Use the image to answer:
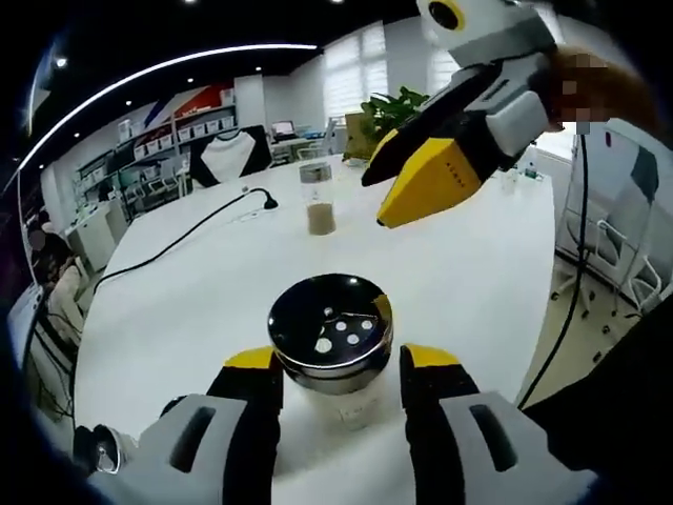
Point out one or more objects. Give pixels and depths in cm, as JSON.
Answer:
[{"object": "white table", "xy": [211, 284], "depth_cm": 29.2}, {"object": "seasoning bottle", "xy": [330, 335], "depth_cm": 7.9}]

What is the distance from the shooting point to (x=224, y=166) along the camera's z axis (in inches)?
39.30

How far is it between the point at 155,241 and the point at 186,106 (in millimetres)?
4936

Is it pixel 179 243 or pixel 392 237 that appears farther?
pixel 179 243

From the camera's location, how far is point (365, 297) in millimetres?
94

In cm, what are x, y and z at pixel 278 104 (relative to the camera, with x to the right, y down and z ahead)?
(-155.8, -344.7, 425.6)

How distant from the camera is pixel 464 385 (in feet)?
0.208

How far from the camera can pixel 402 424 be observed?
0.430ft

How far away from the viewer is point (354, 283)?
10.2 centimetres

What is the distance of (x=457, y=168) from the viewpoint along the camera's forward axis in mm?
80

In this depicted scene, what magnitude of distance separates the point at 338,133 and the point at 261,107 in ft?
9.428

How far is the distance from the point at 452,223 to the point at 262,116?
5.193 m

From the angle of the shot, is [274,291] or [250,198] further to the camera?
[250,198]

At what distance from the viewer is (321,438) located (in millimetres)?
126

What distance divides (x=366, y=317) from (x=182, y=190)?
10.955ft

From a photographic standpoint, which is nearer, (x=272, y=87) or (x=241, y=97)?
(x=241, y=97)

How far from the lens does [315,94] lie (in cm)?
369.2

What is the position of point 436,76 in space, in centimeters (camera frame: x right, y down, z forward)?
(108.6, -203.0, 181.4)
